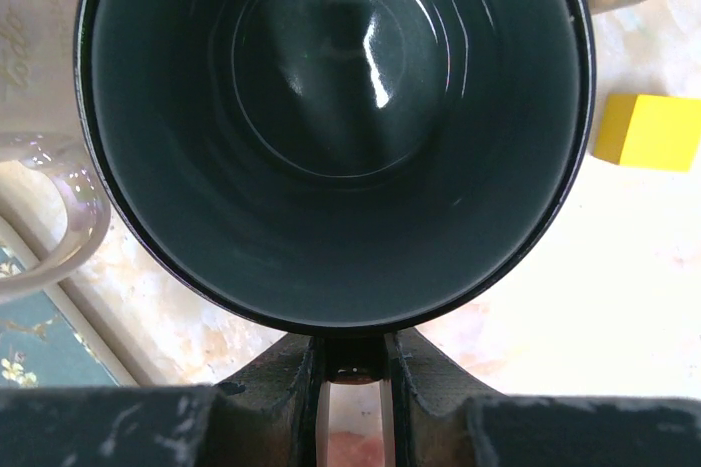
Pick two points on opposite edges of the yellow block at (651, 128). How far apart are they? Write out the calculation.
Physical size ≈ 2.5 cm
Opposite edges: (648, 168), (655, 95)
Apparent size = sqrt((655 - 648)^2 + (168 - 95)^2) = 73 px
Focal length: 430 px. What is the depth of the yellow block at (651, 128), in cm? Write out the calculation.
Depth = focal length * physical size / apparent size = 430 * 2.5 / 73 = 14.7 cm
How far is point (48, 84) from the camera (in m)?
0.135
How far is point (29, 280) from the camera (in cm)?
14.2
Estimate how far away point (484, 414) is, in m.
0.033
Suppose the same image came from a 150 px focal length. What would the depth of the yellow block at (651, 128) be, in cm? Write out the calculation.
Depth = focal length * physical size / apparent size = 150 * 2.5 / 73 = 5.1 cm
